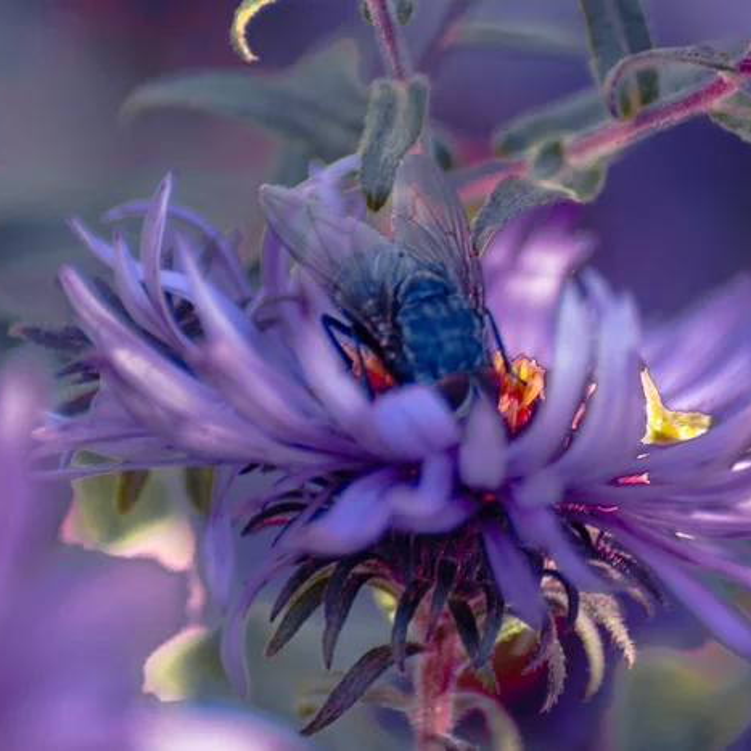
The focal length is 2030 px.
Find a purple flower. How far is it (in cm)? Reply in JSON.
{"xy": [520, 460], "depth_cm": 7.1}
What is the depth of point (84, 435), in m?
0.074
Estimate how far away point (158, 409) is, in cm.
6.9
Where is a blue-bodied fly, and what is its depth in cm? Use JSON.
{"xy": [401, 280], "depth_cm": 8.2}
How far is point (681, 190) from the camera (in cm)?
13.0
